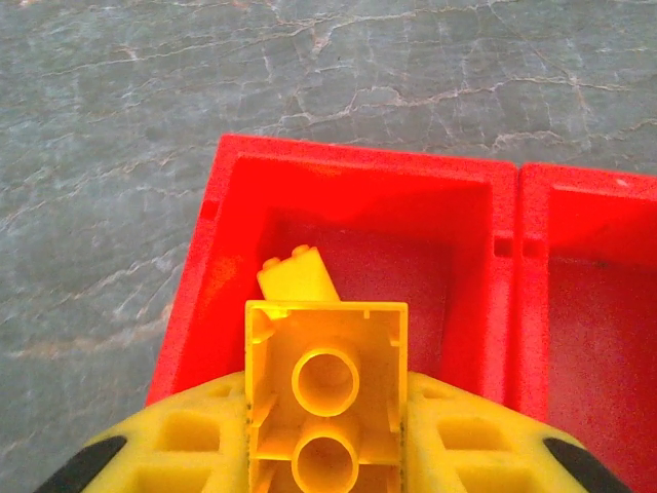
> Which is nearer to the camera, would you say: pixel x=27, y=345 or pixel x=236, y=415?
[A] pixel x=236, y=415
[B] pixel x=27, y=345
A
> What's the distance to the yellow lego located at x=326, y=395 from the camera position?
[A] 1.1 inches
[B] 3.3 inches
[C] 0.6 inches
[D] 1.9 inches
B
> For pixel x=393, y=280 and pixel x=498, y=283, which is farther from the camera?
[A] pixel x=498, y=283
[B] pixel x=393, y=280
B
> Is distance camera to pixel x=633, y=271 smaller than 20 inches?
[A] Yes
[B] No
A
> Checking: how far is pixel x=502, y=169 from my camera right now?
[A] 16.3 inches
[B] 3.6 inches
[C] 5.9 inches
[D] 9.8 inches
C
